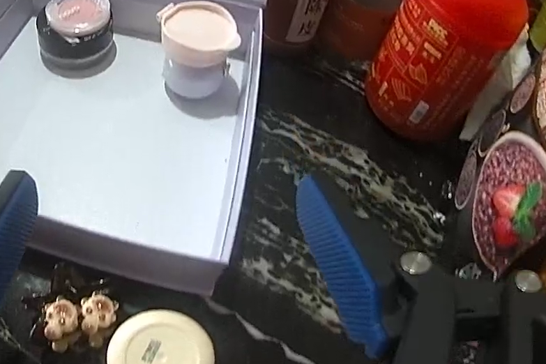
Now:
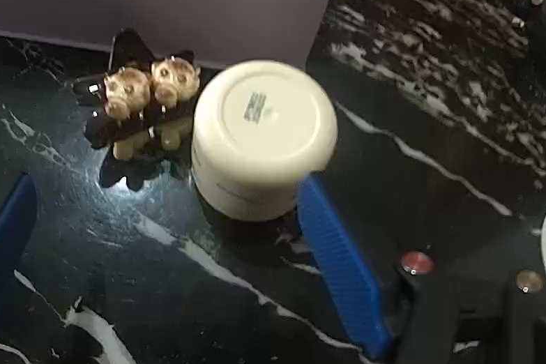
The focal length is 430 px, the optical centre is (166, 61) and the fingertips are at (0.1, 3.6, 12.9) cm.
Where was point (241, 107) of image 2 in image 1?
[141, 350]
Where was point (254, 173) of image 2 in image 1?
out of view
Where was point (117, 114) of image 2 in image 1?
[52, 336]
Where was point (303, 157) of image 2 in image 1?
out of view
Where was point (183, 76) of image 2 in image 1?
[103, 315]
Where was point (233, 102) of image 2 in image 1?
[135, 346]
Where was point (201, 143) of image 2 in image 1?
out of view
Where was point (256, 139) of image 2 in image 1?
out of view
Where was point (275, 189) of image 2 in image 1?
out of view
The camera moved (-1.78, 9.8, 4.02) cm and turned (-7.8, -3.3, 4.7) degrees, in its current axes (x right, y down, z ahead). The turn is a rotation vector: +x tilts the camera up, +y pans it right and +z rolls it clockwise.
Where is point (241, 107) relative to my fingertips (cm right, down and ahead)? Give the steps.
Match in image 1: (141, 350)
Lens distortion: too large to triangulate
Estimated depth ≈ 14.8 cm
Right of the camera = (x - centre x) * depth / focal length = (241 - 166) * 14.8 / 430 = 2.6 cm
Down from the camera = (y - centre y) * depth / focal length = (107 - 61) * 14.8 / 430 = 1.6 cm
Offset = (right, down, depth) - fingertips = (2.6, 1.6, 14.8) - (0.1, 3.6, 12.9) = (2.5, -2.0, 1.9) cm
Is that point where the fingertips would close? no
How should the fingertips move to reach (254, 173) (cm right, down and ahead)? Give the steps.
Match in image 1: out of view, so can't triangulate
Estimated depth ≈ 13.5 cm
Right of the camera ≈ 2.9 cm
Down from the camera ≈ 3.7 cm
Offset = (right, down, depth) - fingertips = (2.9, 3.7, 13.5) - (0.1, 3.6, 12.9) = (2.8, 0.1, 0.6) cm
Is that point where the fingertips would close? maybe
